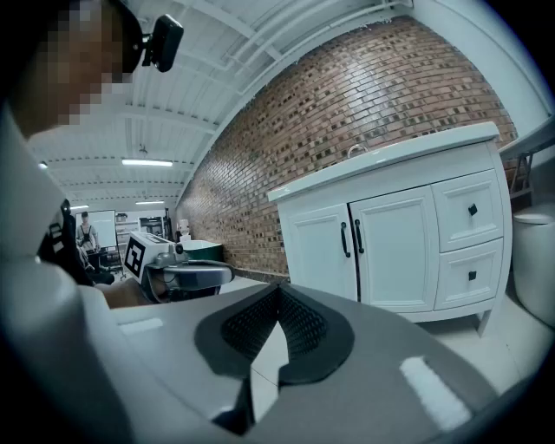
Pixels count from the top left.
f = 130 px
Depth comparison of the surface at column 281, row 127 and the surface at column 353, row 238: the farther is the surface at column 281, row 127.
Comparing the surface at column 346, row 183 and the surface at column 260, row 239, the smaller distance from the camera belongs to the surface at column 346, row 183.
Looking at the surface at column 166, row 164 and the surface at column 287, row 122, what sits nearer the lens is the surface at column 287, row 122.
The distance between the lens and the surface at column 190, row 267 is seventeen centimetres.
